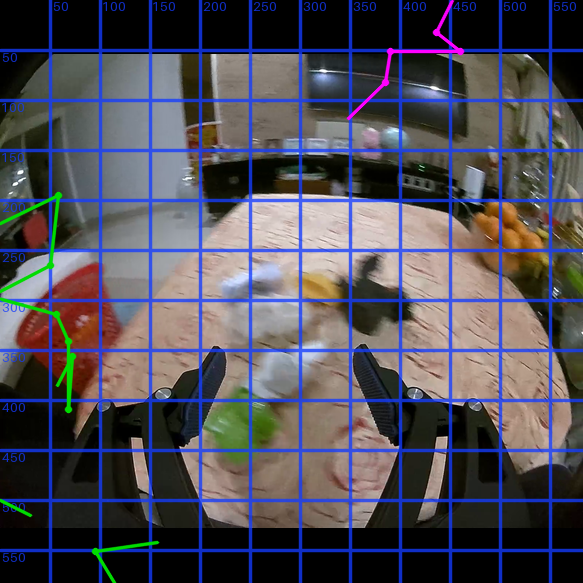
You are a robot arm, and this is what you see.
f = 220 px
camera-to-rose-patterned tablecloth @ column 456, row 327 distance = 22.4cm
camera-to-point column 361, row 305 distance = 20.4cm
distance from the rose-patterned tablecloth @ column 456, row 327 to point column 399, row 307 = 9.7cm
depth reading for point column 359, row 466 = 12.8cm
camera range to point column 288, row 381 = 17.6cm
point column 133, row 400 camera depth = 16.7cm
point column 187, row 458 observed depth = 13.3cm
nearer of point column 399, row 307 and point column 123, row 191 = point column 399, row 307
